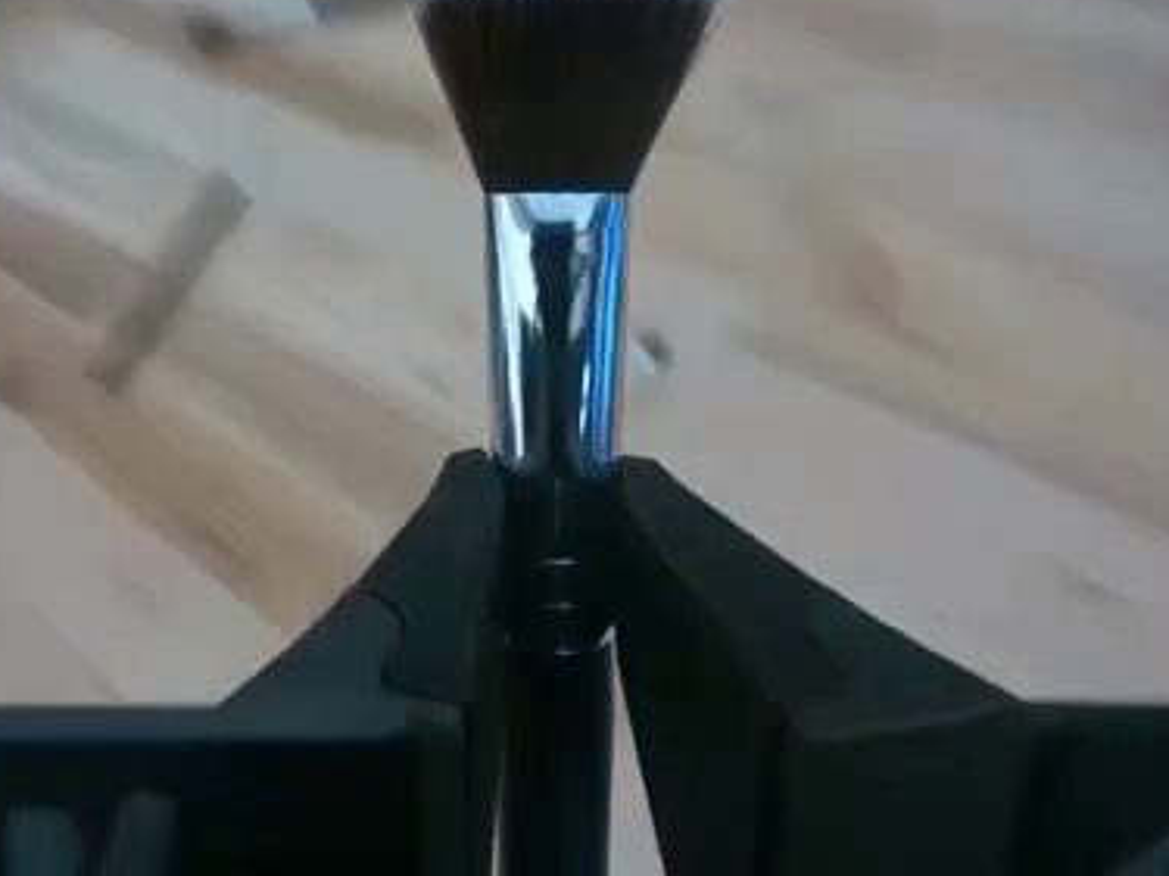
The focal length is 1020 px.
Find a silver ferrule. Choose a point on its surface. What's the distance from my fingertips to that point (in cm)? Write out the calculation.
Where the fingertips would meet: pixel (558, 495), depth ≈ 10.9 cm
Silver ferrule: pixel (556, 232), depth ≈ 9.2 cm
Forward = object depth − fingertip depth = 9.2 − 10.9 = -1.7 cm
Right of the fingertips ≈ -0.2 cm
Down from the fingertips ≈ -2.7 cm
Distance = √(forward² + right² + down²) = √((-1.7)² + (-0.2)² + (-2.7)²) = 3.2 cm
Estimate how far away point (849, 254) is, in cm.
34.2
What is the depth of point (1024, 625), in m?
0.260
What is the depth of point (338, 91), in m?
0.470
